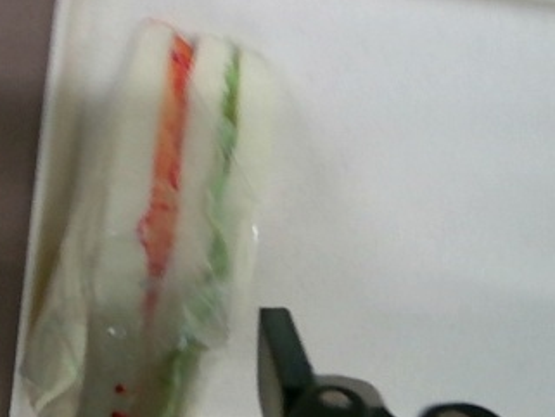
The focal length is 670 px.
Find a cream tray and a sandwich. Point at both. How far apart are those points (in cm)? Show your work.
Cream tray: pixel (472, 206), depth ≈ 25.4 cm
Sandwich: pixel (187, 173), depth ≈ 23.4 cm
Difference across the image ≈ 10.9 cm
Depth difference = 25.4 − 23.4 = 2.0 cm
Distance = √(difference across the image² + depth difference²) = √(10.9² + 2.0²) = 11.1 cm
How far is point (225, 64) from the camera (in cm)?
24.5
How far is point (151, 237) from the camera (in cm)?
21.2
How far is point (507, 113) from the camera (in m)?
0.248
